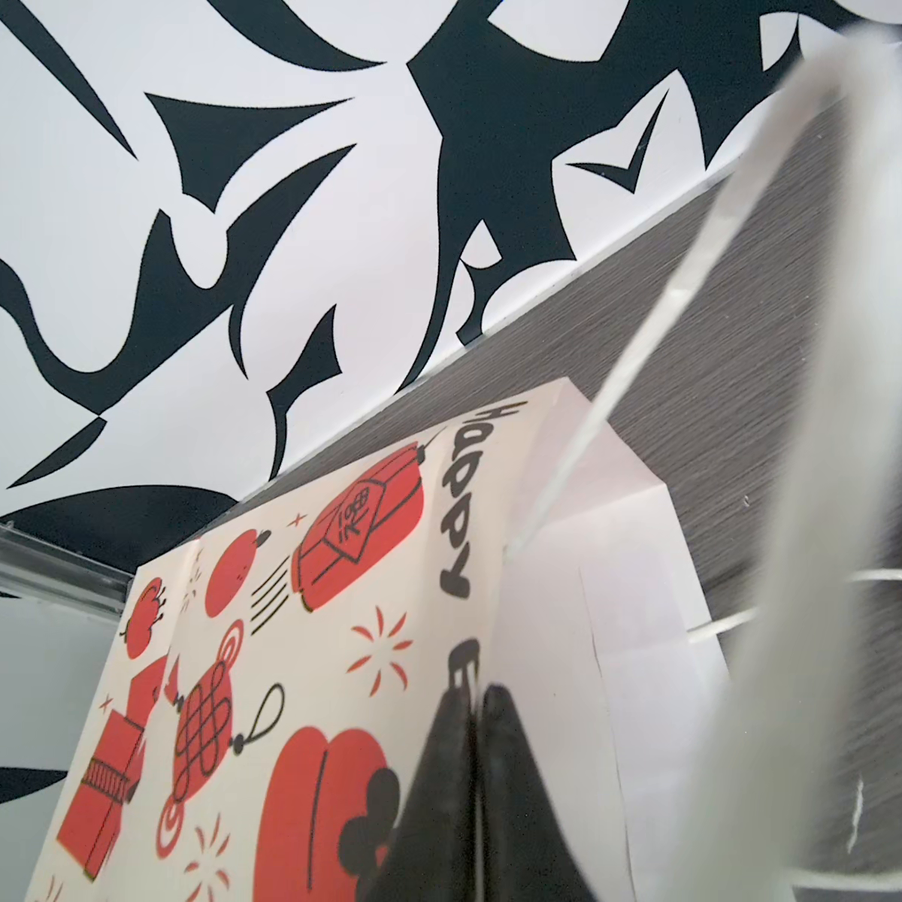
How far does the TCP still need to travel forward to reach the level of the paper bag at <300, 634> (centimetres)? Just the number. 4
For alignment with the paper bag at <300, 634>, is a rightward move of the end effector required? No
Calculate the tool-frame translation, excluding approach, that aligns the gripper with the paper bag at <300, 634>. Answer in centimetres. left 5; down 2
